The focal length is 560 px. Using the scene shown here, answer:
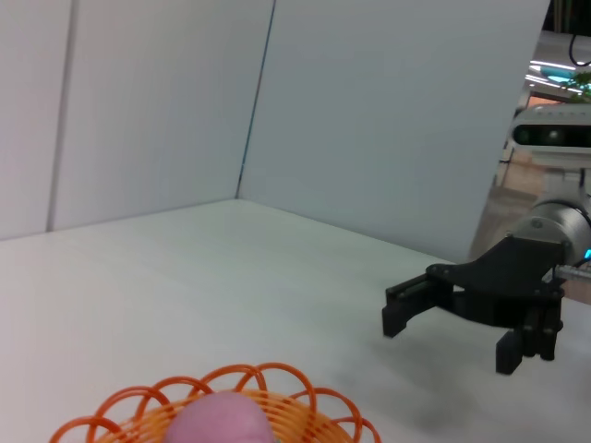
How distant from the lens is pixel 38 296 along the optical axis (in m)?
0.428

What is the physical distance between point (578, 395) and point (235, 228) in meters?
0.420

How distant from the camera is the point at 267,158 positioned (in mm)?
870

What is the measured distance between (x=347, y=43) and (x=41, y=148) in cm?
45.5

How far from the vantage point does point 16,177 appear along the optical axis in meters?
0.511

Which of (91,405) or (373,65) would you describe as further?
(373,65)

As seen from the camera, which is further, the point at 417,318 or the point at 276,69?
the point at 276,69

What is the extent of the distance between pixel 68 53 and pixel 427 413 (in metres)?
0.430

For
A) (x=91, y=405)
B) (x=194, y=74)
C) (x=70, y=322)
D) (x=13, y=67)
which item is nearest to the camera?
(x=91, y=405)

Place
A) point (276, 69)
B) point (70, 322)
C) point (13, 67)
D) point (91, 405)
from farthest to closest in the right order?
point (276, 69) → point (13, 67) → point (70, 322) → point (91, 405)

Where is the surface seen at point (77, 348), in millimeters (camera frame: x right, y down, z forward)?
(-138, 81, 369)

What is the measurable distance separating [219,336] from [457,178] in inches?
18.71

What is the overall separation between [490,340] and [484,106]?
353 mm

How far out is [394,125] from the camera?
794 mm

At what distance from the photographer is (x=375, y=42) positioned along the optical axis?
785 mm

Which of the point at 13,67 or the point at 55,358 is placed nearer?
the point at 55,358

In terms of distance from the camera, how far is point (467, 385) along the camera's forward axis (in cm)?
42.8

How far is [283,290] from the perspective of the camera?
0.541 metres

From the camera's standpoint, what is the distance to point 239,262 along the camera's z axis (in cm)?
59.3

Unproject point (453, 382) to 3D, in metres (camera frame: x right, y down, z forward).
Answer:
(0.124, 0.120, 0.427)

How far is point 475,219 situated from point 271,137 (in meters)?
0.321

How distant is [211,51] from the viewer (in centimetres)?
71.0

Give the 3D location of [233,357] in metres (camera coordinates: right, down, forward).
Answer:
(-0.040, 0.095, 0.397)
